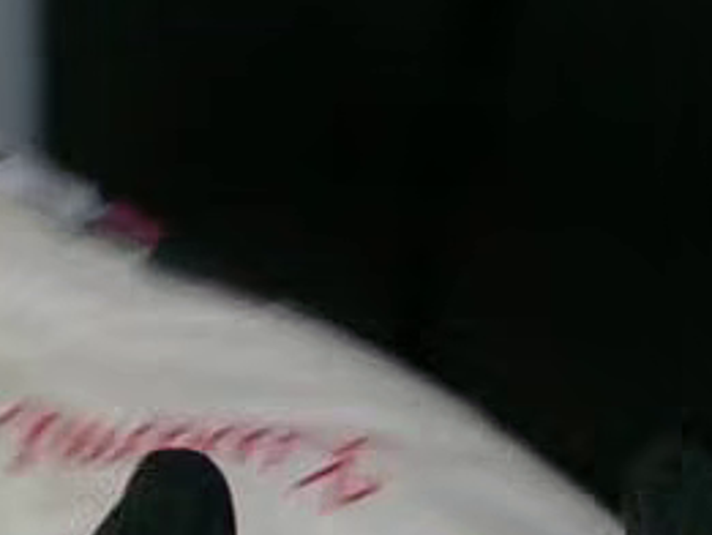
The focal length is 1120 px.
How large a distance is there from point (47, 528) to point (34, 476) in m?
0.03

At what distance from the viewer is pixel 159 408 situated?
40.4 centimetres

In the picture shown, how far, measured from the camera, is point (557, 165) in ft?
3.08

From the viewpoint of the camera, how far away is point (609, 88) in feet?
2.93

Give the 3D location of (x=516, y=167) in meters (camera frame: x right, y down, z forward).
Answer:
(0.136, -0.082, 0.956)

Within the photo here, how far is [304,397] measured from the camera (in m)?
0.43

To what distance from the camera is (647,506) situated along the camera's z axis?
10.3 cm

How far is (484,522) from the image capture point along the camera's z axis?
381mm

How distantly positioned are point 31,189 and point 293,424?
0.632ft

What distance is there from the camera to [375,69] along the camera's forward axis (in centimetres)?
96.0

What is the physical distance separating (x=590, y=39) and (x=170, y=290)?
0.52 meters

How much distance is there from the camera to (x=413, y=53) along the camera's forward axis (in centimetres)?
93.9

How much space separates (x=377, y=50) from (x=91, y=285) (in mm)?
538

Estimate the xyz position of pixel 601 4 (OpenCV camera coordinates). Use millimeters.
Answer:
(189, -201, 877)

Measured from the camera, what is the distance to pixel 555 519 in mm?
394

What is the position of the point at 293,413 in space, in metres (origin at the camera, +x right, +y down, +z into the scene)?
(-0.024, 0.056, 0.419)
